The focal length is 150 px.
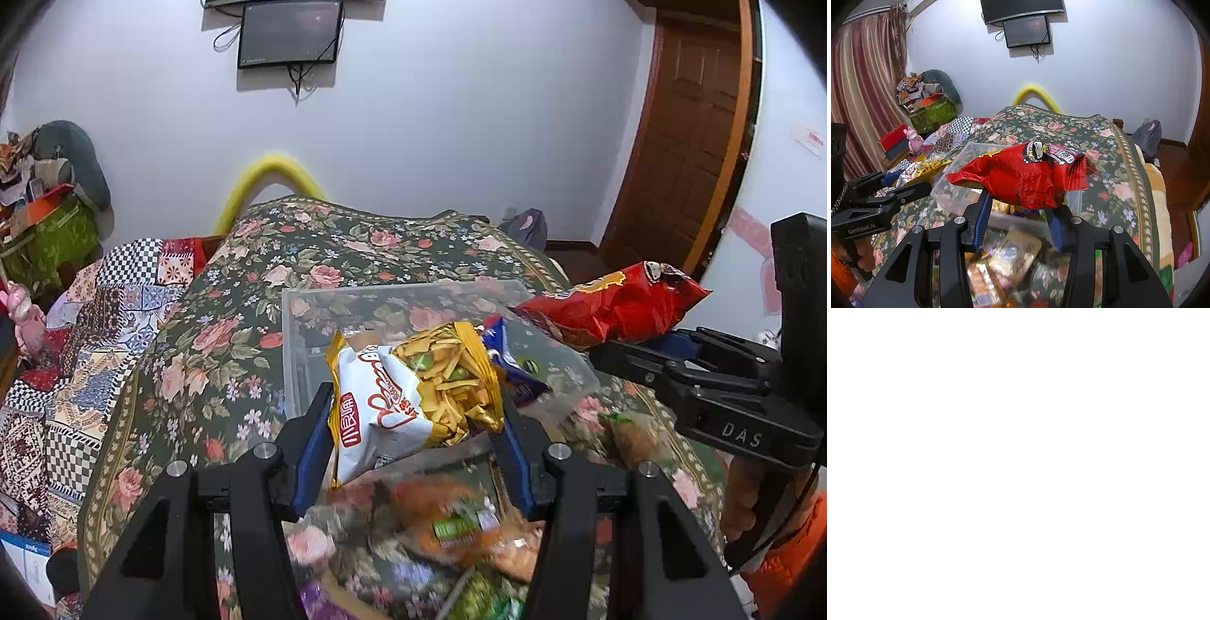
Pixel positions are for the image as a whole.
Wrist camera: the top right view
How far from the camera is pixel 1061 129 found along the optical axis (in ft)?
1.823

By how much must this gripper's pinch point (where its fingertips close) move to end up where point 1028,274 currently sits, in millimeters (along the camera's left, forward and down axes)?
(-18, 42, 143)

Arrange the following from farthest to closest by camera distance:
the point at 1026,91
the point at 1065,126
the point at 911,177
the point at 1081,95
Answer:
the point at 1026,91 > the point at 1081,95 > the point at 1065,126 > the point at 911,177

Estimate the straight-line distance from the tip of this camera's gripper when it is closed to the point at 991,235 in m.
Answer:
0.154

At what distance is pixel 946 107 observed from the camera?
60.25 inches

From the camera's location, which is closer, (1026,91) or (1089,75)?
(1089,75)

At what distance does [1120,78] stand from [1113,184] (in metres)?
1.286

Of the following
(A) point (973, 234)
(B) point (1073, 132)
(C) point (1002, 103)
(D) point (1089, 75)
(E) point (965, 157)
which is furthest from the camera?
(C) point (1002, 103)

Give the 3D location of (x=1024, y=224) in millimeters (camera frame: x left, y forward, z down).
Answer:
(-11, 187, 92)

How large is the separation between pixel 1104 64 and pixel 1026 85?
0.794 m

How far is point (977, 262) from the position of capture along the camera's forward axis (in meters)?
0.174

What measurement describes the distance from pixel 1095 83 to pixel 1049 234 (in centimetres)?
138.1

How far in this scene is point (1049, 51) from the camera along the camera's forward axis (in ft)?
3.417

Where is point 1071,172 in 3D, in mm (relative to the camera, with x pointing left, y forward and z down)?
(-30, 75, 9)

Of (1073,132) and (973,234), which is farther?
(1073,132)

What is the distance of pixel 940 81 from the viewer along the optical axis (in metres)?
1.363

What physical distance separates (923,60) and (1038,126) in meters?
1.936

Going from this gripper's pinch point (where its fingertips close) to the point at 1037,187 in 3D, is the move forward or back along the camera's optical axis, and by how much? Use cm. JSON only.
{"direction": "back", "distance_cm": 4.9}

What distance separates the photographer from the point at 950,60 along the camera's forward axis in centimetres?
130.2

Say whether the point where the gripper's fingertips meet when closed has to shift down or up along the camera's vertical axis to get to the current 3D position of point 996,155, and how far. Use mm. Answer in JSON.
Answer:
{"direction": "up", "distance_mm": 38}

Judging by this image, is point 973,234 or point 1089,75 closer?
point 973,234

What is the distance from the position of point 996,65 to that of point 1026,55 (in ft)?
1.064

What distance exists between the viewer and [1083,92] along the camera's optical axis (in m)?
1.191

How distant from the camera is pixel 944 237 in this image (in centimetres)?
6.0

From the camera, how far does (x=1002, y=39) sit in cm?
105.7

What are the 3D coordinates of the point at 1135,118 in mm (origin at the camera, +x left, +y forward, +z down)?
(-1262, 1128, -412)

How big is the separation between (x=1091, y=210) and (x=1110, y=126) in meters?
0.388
